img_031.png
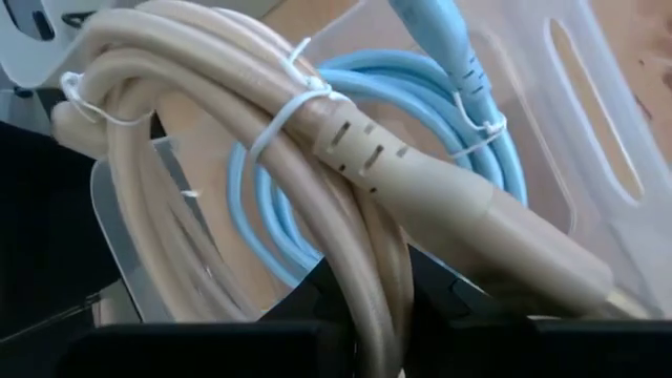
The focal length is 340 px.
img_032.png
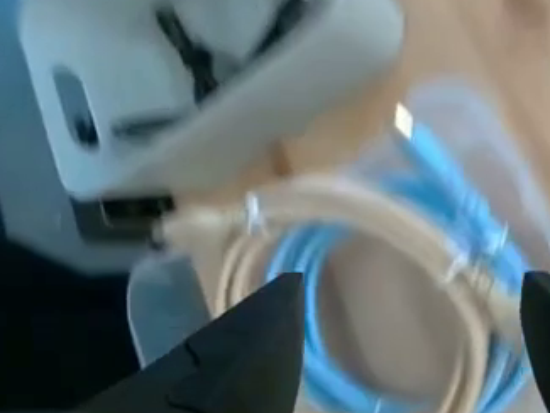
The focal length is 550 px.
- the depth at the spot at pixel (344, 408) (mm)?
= 274
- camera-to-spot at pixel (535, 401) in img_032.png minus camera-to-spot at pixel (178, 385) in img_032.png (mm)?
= 177
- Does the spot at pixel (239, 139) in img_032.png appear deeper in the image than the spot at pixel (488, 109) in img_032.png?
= Yes
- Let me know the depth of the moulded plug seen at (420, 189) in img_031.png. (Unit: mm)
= 57
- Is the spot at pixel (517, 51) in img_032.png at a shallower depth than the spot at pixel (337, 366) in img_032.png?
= Yes
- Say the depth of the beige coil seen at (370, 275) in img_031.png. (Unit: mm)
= 64
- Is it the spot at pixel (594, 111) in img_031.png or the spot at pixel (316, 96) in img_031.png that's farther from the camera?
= spot at pixel (594, 111) in img_031.png
